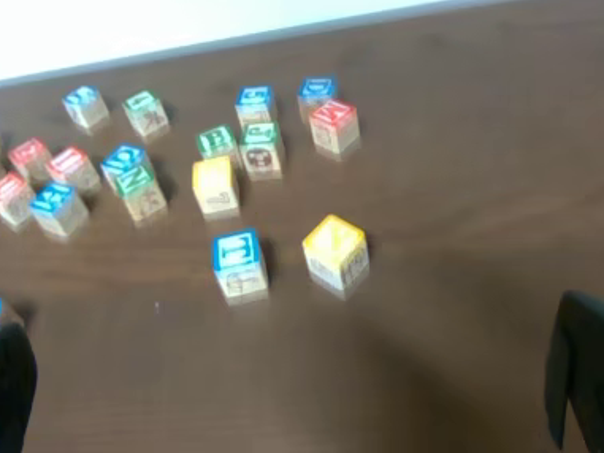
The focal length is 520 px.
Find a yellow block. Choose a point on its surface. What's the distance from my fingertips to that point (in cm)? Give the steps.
Where the fingertips would meet: at (274, 354), depth ≈ 9.5 cm
Yellow block: at (335, 239), depth ≈ 32.7 cm
Ahead = object depth - fingertip depth = 32.7 - 9.5 = 23.2 cm
Right of the fingertips ≈ 3.8 cm
Down from the fingertips ≈ 1.3 cm
Straight-line distance = sqrt(ahead^2 + right^2 + down^2) = sqrt(23.2^2 + 3.8^2 + 1.3^2) = 23.5 cm
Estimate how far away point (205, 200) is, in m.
0.401
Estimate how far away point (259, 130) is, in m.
0.427
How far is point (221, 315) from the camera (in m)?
0.339
